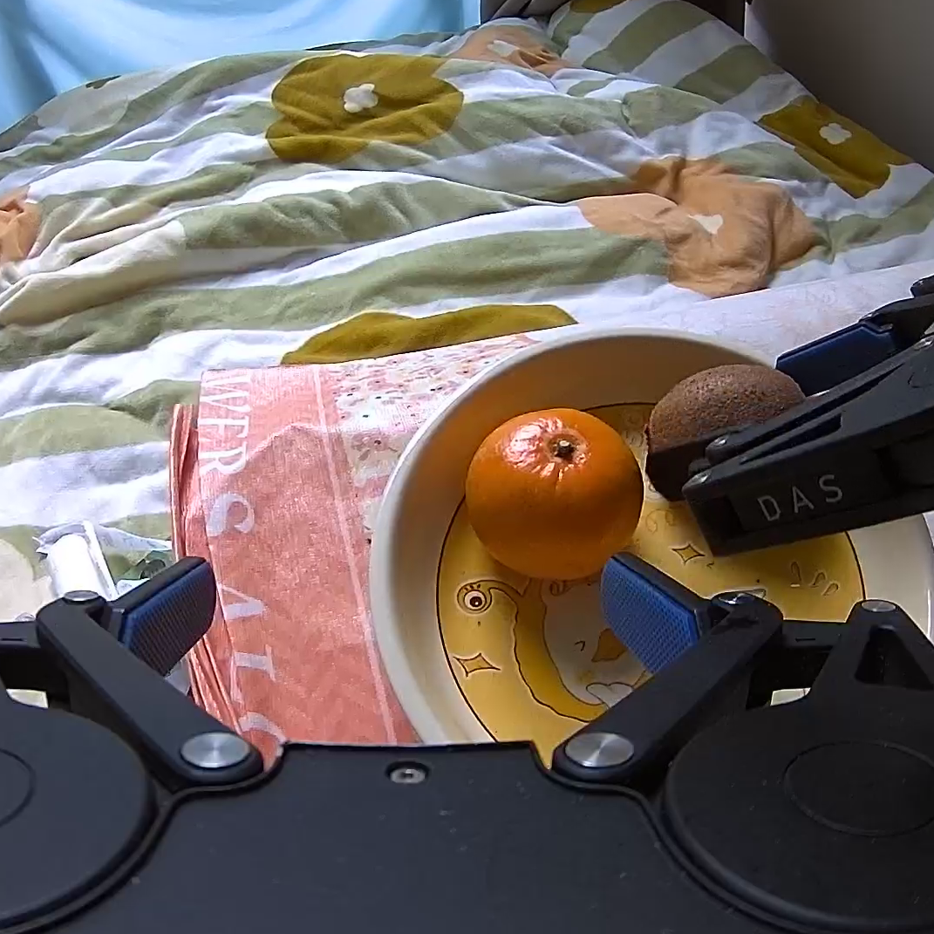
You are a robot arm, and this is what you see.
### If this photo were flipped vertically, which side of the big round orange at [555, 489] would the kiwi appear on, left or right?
right

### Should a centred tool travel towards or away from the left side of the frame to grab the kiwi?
away from

